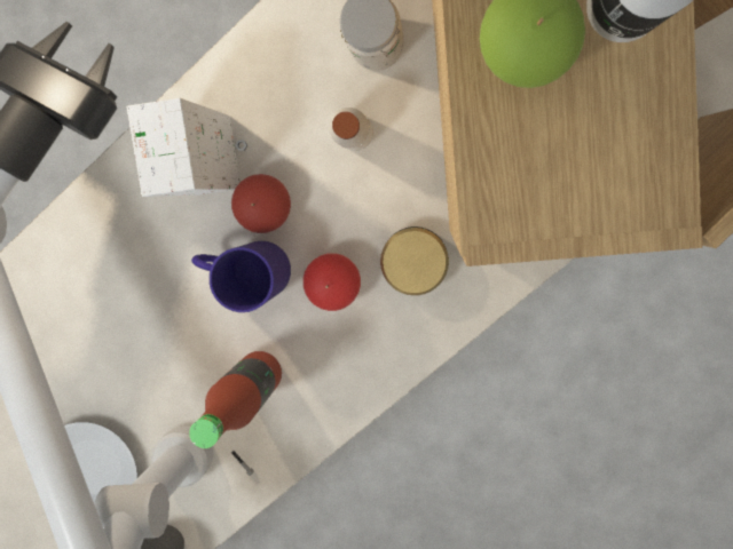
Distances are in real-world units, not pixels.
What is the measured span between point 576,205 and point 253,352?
513 millimetres

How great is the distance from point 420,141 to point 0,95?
1.20m

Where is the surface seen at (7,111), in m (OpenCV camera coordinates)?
(-0.380, -0.173, 0.725)

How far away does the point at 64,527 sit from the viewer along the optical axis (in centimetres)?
67.3

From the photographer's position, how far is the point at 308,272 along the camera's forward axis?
83.8 cm

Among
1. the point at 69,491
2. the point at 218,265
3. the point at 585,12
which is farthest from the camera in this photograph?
the point at 218,265

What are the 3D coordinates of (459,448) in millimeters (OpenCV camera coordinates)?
(218, 408, 1600)

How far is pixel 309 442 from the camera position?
36.35 inches

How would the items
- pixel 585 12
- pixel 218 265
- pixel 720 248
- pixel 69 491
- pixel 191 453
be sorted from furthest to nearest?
pixel 720 248 → pixel 191 453 → pixel 218 265 → pixel 69 491 → pixel 585 12

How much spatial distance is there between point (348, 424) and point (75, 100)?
51.7 cm

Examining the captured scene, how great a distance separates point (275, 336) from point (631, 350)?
3.131 feet

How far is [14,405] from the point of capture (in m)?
0.69

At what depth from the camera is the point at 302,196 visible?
34.73 inches

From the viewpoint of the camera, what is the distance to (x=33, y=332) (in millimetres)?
940

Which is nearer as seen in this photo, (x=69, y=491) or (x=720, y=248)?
(x=69, y=491)

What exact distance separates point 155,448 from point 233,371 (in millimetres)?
192

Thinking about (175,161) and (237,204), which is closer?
(175,161)

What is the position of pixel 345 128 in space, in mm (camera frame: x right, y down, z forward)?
(-24, -163, 764)

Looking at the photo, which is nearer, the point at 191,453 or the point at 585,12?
the point at 585,12

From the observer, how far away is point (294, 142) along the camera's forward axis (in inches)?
34.43

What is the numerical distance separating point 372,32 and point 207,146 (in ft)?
0.73

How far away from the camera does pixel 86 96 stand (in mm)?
726

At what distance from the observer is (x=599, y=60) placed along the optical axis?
51.4 cm
